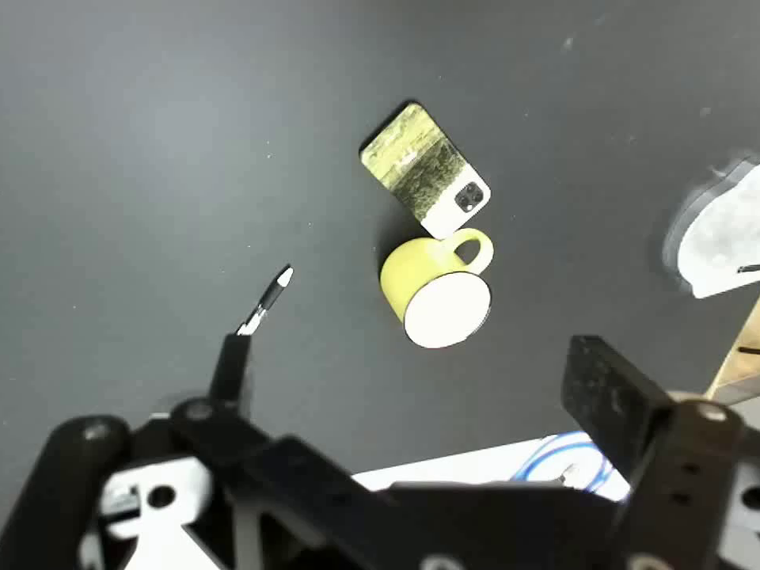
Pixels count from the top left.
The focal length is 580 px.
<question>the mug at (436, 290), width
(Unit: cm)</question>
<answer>Something like 9.9 centimetres.</answer>
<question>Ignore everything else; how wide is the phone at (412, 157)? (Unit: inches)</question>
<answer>3.0 inches</answer>
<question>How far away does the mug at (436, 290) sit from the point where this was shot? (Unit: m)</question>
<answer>The camera is 0.570 metres from the mug at (436, 290).</answer>
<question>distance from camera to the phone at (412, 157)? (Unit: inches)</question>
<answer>It's about 22.5 inches away.</answer>
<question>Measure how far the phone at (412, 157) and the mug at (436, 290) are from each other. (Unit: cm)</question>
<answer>Straight line: 13.3 centimetres.</answer>
